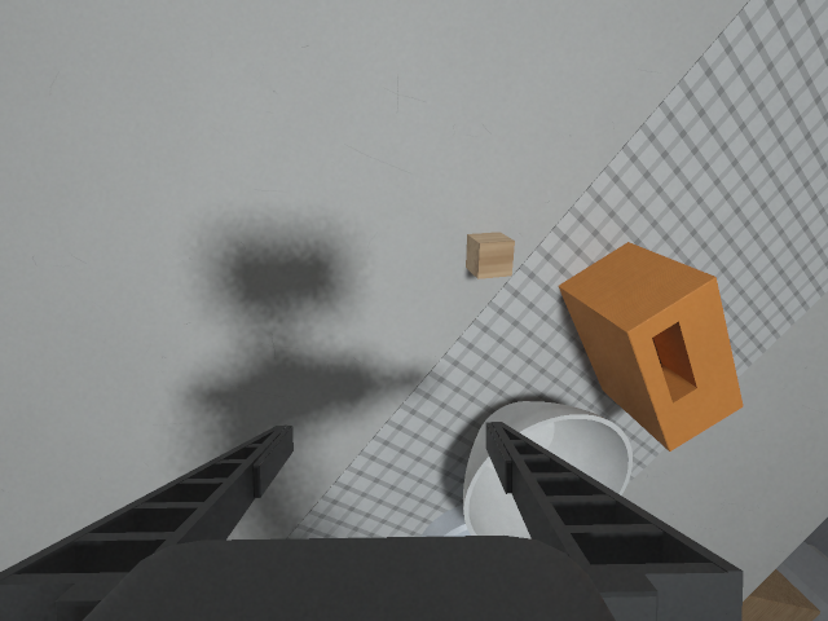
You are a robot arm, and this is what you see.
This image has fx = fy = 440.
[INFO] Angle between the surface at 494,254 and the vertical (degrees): 90 deg
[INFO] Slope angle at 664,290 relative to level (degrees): 90 deg
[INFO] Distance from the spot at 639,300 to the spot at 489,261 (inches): 3 inches
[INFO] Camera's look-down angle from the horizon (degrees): 62 deg
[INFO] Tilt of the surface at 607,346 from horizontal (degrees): 90 deg
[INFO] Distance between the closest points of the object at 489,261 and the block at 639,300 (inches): 2 inches
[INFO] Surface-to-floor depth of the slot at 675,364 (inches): 1 inch
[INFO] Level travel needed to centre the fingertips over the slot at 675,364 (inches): 7 inches
